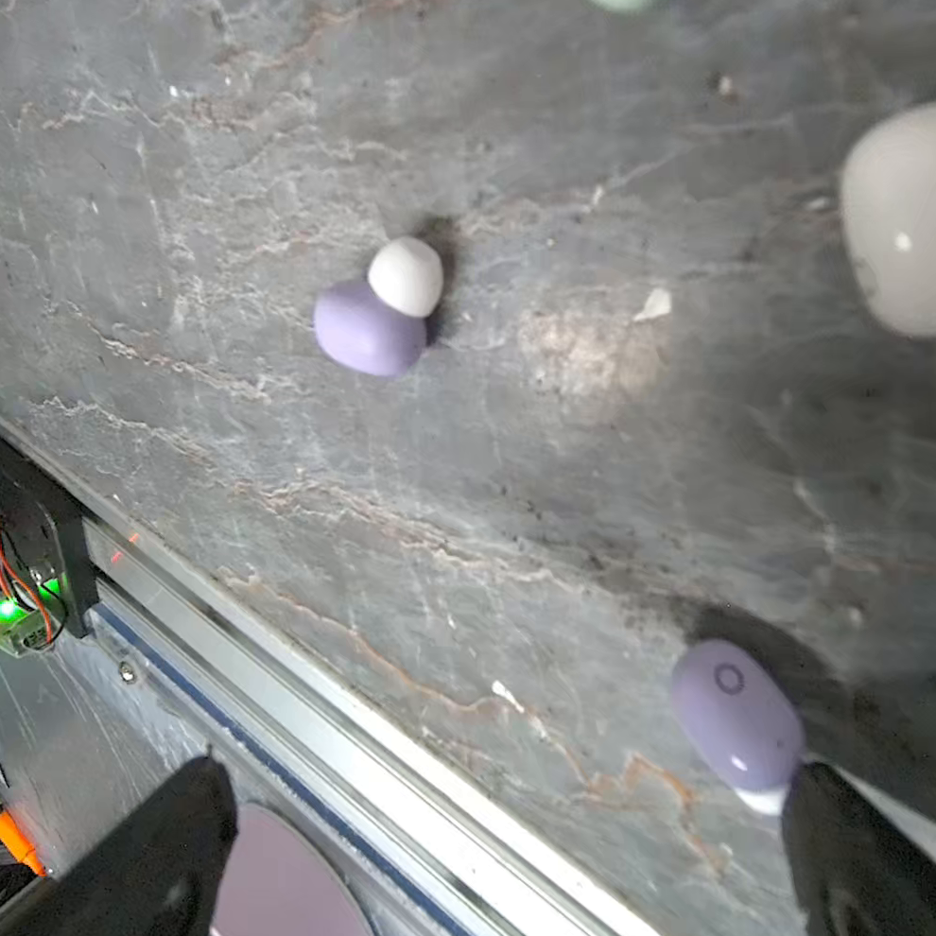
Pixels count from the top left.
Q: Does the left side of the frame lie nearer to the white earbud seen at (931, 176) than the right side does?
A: no
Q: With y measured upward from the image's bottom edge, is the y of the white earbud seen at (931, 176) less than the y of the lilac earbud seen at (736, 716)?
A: no
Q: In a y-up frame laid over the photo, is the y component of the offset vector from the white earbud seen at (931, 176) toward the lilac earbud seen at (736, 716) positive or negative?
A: negative
